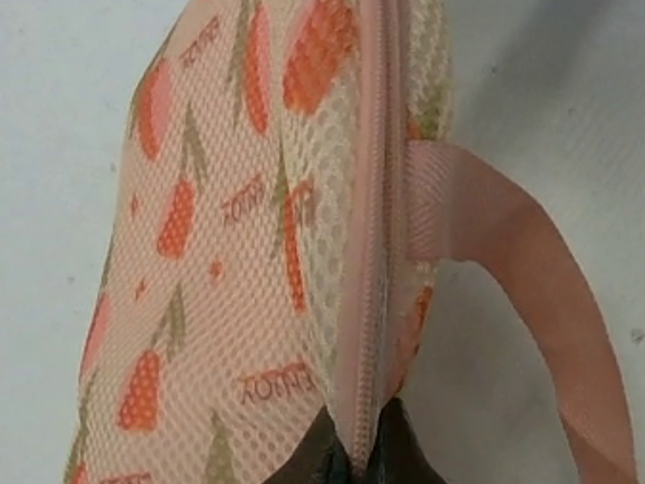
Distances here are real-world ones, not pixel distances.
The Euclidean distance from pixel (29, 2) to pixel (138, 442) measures 220 mm.
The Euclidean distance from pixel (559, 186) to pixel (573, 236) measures 17 mm.
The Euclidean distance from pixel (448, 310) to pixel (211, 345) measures 96 mm.
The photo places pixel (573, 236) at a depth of 229 mm.
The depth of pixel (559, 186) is 235 mm.
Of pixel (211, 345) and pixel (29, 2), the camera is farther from pixel (29, 2).
